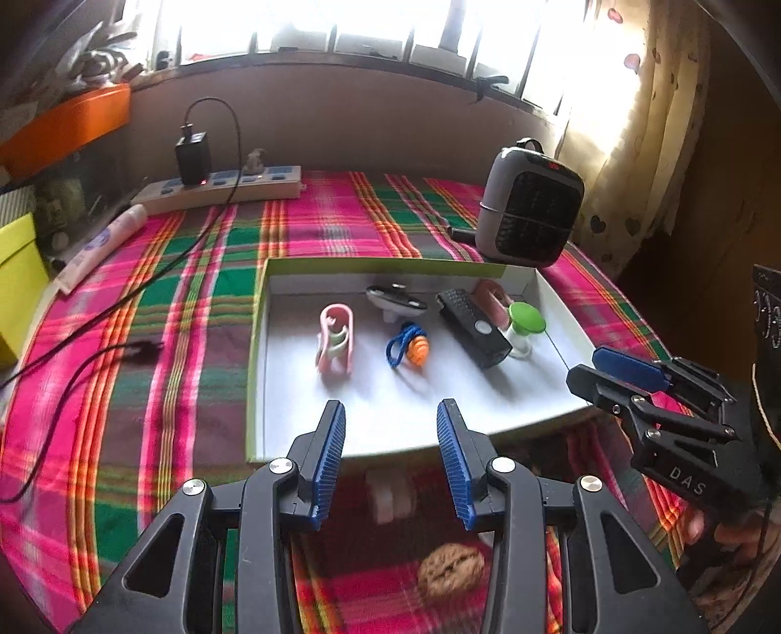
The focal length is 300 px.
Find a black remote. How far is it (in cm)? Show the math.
Pixel: (470, 327)
Opposite edges: (443, 291), (500, 363)
Span in the image = √((500 - 443)² + (363 - 291)²) = 92 px
True span ≈ 6.9 cm
Distance = focal length · true span / span in the image = 300 · 6.9 / 92 = 22.5 cm
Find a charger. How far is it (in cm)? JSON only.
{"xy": [194, 159], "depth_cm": 27.9}
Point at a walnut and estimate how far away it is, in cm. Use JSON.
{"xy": [452, 568], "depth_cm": 9.9}
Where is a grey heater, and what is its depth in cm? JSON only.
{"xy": [530, 205], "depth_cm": 26.7}
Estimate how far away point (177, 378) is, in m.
0.16
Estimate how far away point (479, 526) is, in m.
0.06
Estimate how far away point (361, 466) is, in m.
0.13
